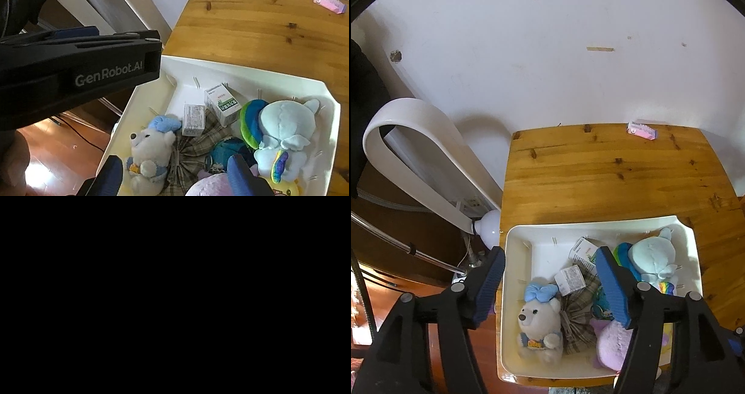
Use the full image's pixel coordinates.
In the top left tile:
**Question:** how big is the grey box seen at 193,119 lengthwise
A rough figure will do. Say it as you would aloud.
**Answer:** five centimetres

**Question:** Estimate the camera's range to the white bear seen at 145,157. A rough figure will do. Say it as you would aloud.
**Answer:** thirty centimetres

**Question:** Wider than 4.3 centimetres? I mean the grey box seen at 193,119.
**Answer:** no

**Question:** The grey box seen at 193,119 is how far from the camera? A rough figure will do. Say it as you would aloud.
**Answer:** thirty centimetres

